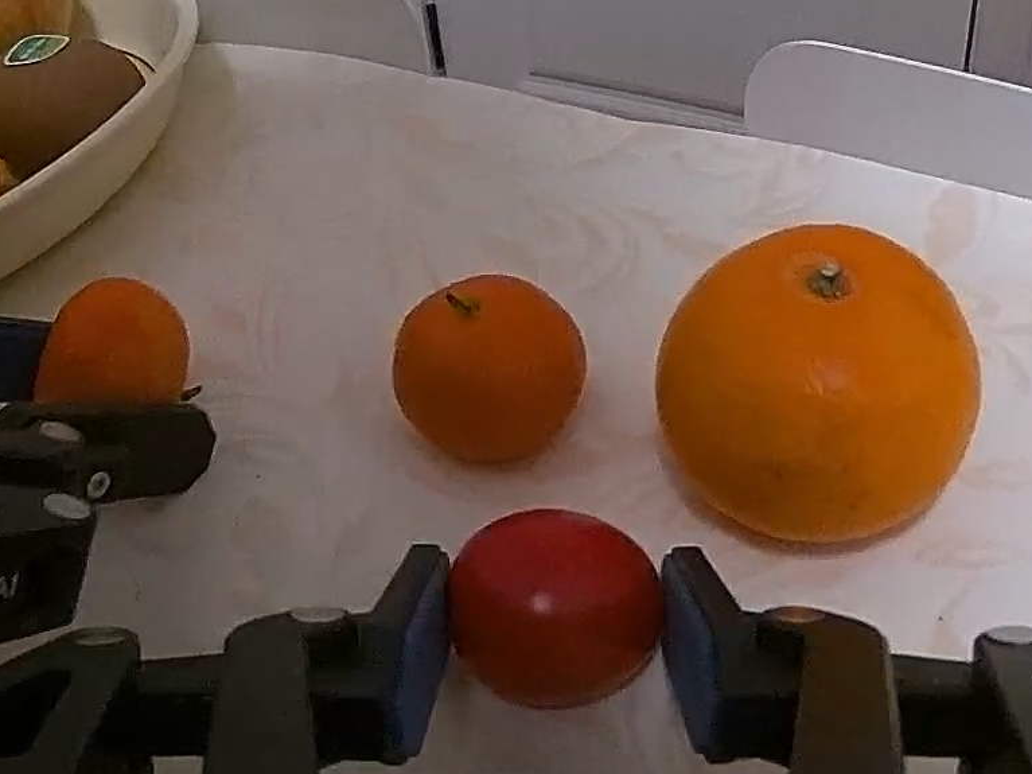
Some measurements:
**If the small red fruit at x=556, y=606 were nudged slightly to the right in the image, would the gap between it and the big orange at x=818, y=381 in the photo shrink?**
Yes

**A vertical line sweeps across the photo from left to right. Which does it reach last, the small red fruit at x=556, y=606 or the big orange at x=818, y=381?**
The big orange

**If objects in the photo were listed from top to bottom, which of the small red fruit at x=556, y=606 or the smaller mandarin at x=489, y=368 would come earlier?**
The smaller mandarin

